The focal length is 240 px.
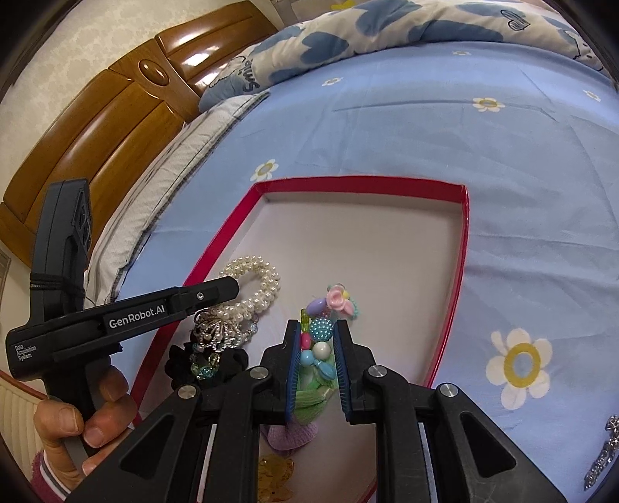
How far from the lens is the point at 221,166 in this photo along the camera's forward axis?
1.307 feet

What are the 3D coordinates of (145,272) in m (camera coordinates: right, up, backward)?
(-0.288, -0.011, -0.332)

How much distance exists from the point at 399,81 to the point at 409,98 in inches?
3.56

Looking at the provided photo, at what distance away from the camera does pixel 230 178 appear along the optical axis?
34.5cm

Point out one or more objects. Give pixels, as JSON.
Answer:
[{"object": "pastel bead bracelet", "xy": [323, 332]}]

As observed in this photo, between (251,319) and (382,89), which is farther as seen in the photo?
(382,89)

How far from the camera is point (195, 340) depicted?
0.17 metres

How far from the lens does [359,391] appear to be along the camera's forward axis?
0.227ft

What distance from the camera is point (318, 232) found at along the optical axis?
7.92 inches

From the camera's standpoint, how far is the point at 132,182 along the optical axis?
0.64m

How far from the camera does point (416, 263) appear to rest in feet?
0.49

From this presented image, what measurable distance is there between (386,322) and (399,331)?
0.034 ft

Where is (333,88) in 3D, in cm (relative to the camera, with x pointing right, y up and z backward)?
(3.8, 36.1, -38.5)

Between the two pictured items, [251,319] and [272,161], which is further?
[272,161]

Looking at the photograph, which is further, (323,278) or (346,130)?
(346,130)

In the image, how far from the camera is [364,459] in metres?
0.10

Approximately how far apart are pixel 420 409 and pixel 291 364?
0.160 ft

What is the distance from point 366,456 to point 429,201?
0.17 m
